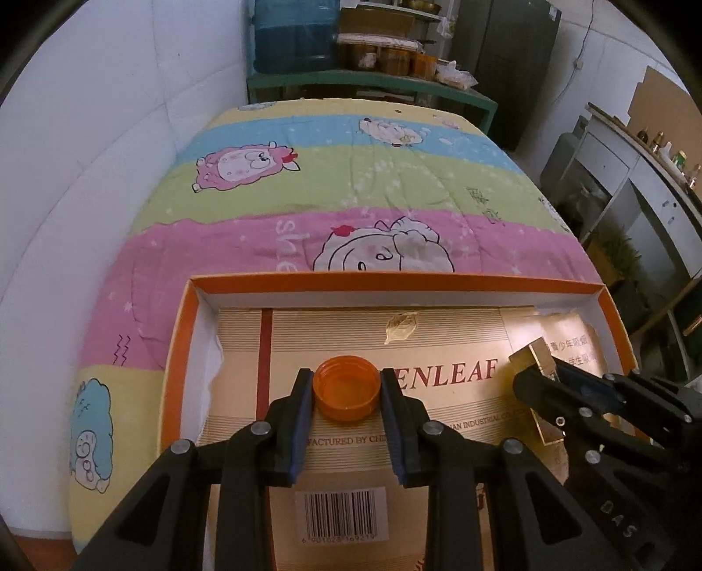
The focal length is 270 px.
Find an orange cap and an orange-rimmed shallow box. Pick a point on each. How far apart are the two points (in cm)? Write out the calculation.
Orange cap: at (347, 381), depth ~ 12.1 cm
Orange-rimmed shallow box: at (245, 332), depth ~ 13.9 cm
Gap in the image plane ~ 5.9 cm
Depth gap = 13.9 - 12.1 = 1.8 cm
Straight-line distance = sqrt(gap in the image plane**2 + depth gap**2) = sqrt(5.9**2 + 1.8**2) = 6.2 cm
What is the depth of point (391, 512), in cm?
9.5
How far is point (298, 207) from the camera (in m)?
0.202
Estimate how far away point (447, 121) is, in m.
0.387
